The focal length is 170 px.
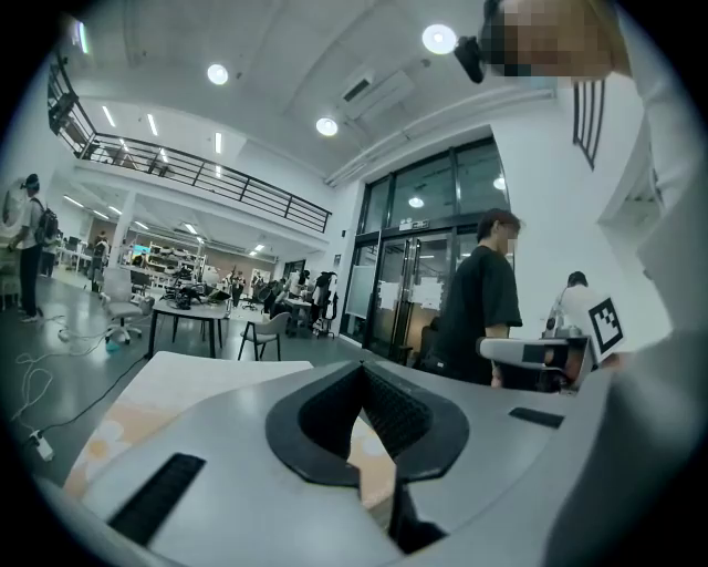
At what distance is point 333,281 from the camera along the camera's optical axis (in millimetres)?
3619

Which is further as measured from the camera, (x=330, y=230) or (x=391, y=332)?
(x=330, y=230)

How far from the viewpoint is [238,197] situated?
3131 millimetres

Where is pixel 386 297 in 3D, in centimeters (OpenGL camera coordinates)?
(58.4, -27.6, -310.2)

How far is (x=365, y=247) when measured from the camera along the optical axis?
3.832 meters

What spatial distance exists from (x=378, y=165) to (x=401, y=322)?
3.503 meters

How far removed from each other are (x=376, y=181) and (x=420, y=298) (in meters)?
3.189

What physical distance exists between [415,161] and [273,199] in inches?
132.15

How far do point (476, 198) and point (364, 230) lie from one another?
2.523 m

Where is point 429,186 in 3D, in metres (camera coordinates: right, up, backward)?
(1.443, 1.882, -2.822)

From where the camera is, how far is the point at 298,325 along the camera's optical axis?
3666 millimetres

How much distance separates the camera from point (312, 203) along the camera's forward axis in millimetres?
4162

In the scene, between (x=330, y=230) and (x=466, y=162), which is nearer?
(x=466, y=162)

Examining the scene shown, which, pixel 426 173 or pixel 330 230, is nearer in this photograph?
pixel 426 173

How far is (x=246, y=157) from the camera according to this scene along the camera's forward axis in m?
2.990

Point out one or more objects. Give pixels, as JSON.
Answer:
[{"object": "cloth", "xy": [166, 381]}]

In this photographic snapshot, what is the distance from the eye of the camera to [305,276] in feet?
12.754

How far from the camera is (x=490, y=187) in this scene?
1.963 meters
